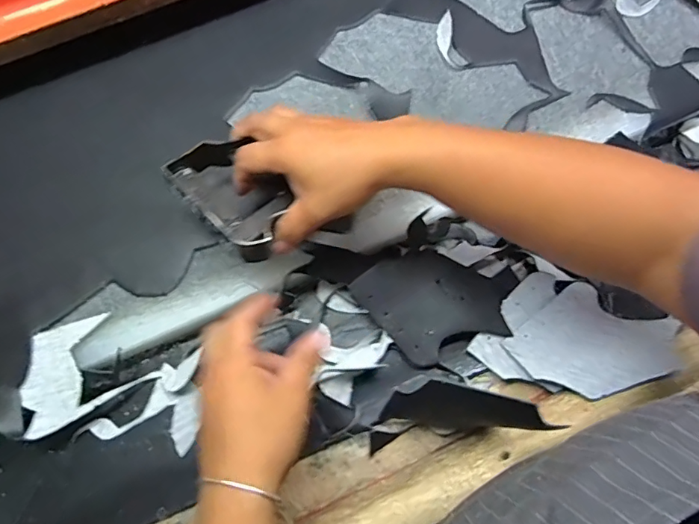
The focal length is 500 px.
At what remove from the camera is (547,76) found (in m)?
0.50

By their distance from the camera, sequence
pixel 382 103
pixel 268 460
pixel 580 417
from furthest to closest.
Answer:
1. pixel 382 103
2. pixel 580 417
3. pixel 268 460

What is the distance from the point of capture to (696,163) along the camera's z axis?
50.3 cm

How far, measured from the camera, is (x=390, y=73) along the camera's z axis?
1.659ft

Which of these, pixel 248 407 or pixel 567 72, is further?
pixel 567 72

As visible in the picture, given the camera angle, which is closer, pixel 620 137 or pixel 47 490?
pixel 47 490

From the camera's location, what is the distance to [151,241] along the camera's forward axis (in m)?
0.46

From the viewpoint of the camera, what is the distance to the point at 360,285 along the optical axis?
45.9 centimetres

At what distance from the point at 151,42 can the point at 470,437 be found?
487mm

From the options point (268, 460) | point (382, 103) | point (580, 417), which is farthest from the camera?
point (382, 103)

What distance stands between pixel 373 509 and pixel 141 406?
226 mm

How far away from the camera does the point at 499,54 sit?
20.36 inches

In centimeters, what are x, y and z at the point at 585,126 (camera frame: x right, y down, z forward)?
(23.2, -13.3, 49.1)

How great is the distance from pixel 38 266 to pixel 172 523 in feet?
0.83

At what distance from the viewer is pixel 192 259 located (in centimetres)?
45.6

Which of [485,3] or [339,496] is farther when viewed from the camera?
[485,3]

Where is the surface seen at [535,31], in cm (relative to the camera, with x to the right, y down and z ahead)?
(19.2, -23.7, 51.5)

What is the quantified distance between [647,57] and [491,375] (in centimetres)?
36.1

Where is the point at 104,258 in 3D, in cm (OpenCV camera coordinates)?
(-22.0, -0.3, 45.5)

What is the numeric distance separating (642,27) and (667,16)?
1.22 inches

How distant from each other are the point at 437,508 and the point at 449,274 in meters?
0.20

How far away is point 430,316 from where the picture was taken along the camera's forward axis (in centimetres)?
45.3

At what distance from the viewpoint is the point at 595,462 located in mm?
240
